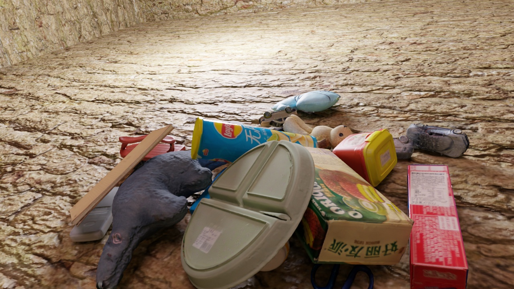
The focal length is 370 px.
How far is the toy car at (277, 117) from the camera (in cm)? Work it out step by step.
Opposite edges: (258, 122), (296, 113)
Real size parallel to the image plane: about 9.0 cm
Size in the image = sqrt((296 - 258)^2 + (122 - 113)^2) = 39 px
Depth = focal length * real size / size in the image = 370 * 9.0 / 39 = 85.4 cm
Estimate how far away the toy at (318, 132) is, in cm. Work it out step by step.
Opposite edges: (285, 119), (352, 134)
Real size parallel to the image plane: about 13.6 cm
Size in the image = sqrt((352 - 285)^2 + (134 - 119)^2) = 69 px
Depth = focal length * real size / size in the image = 370 * 13.6 / 69 = 72.9 cm
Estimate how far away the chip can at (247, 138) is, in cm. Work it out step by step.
Opposite edges: (194, 126), (318, 146)
Real size parallel to the image plane: about 21.5 cm
Size in the image = sqrt((318 - 194)^2 + (146 - 126)^2) = 126 px
Depth = focal length * real size / size in the image = 370 * 21.5 / 126 = 63.1 cm
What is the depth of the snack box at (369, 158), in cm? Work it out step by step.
Opposite edges: (345, 137), (388, 174)
Real size parallel to the image plane: about 9.5 cm
Size in the image = sqrt((388 - 345)^2 + (174 - 137)^2) = 57 px
Depth = focal length * real size / size in the image = 370 * 9.5 / 57 = 61.7 cm
